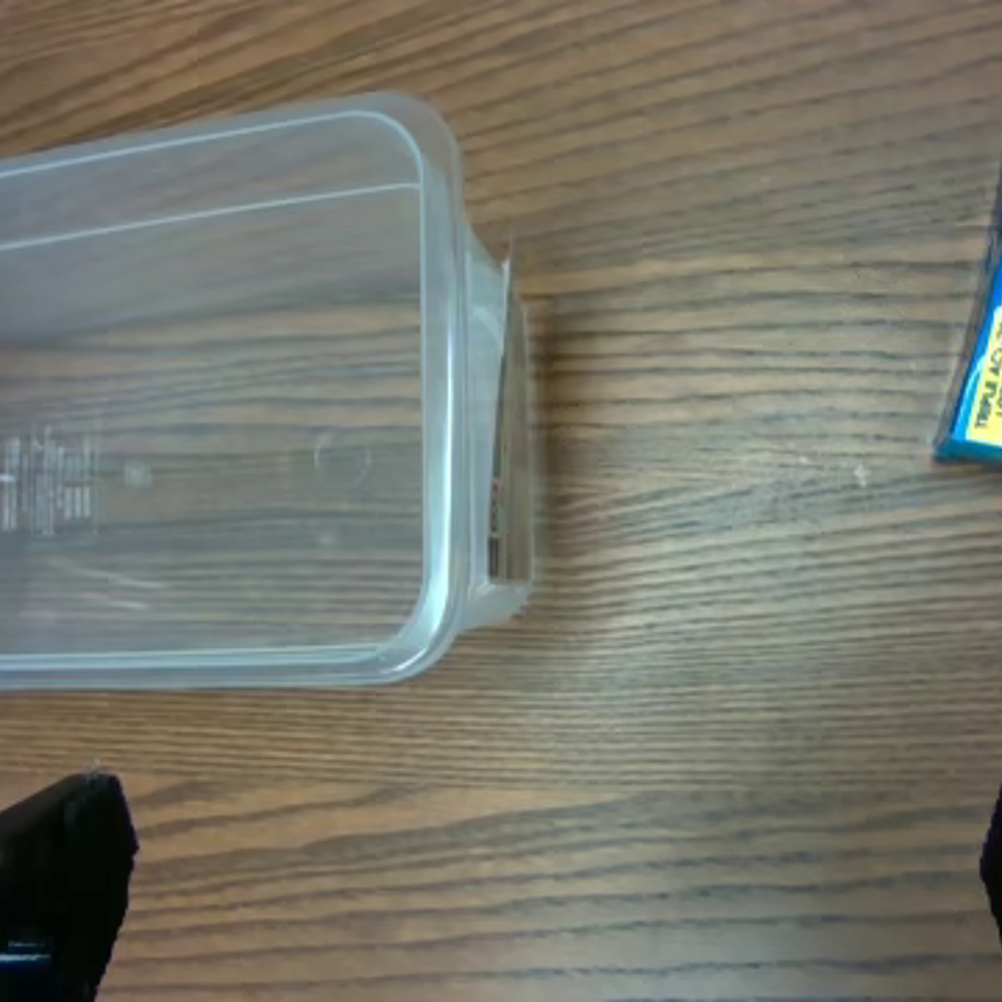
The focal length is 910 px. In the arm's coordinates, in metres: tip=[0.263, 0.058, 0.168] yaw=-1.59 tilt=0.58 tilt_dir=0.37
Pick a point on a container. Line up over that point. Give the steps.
Container: at (199, 310)
Where the gripper would land: (696, 676)
Error right in the picture: about -0.177 m
Error up in the picture: about 0.126 m
Picture right, in the arm's axes = (cos(yaw), sin(yaw)) = (cos(-1.59), sin(-1.59)) = (-0.019, -1.000)
Picture up, in the arm's axes = (-sin(yaw), cos(yaw)) = (1.000, -0.019)
Move = error right * picture right + error up * picture up = -0.177 * (-0.019, -1.000) + 0.126 * (1.000, -0.019) = (0.129, 0.175) m
Goal = tip + move = (0.263, 0.058) + (0.129, 0.175) = (0.392, 0.233) m
Distance to move = sqrt(0.129^2 + 0.175^2) = 0.217 m
Lined up already (within 0.02 m)? 0.217 >= 0.02, so no
